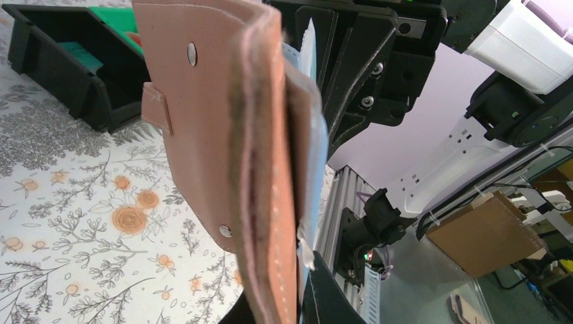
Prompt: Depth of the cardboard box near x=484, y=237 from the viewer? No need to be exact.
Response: It's about 87 cm away.

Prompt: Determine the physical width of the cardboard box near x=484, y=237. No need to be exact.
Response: Maybe 24 cm.

